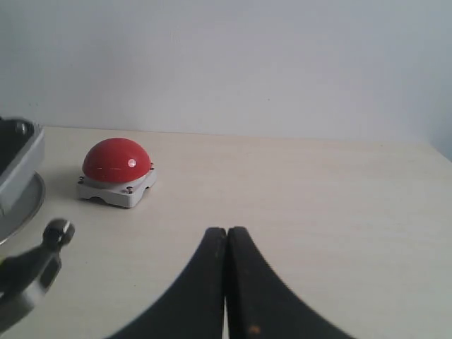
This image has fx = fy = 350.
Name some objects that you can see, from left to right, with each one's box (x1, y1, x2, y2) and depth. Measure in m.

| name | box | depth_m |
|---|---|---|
| gray round plate | [0, 173, 45, 244] | 0.458 |
| red dome button | [83, 138, 151, 183] | 0.456 |

